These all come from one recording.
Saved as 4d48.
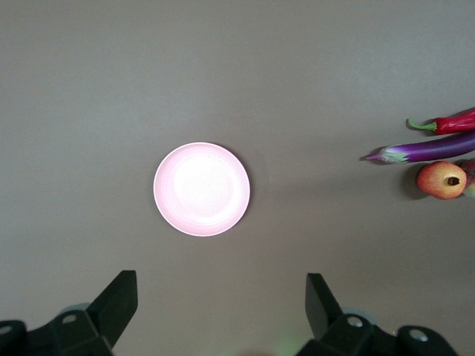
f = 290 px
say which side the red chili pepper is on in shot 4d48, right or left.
right
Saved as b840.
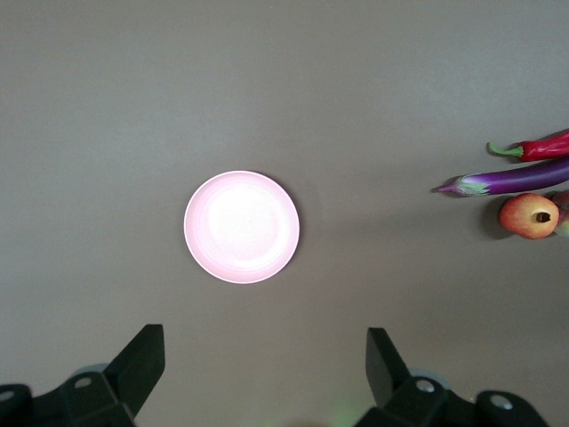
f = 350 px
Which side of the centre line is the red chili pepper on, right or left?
right
